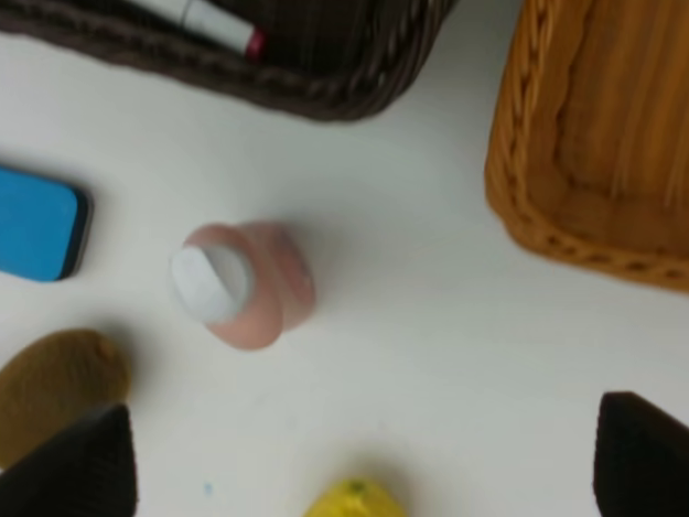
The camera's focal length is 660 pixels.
The distance of the spot at pixel (168,351) from the bottle at (271,302) is about 109 mm.
The distance from the camera to the cap at (208,279) is 225 mm.
From where the picture was taken, the bottle at (271,302) is about 251 mm away.
In camera coordinates, the spot at pixel (168,351) has a depth of 337 mm.
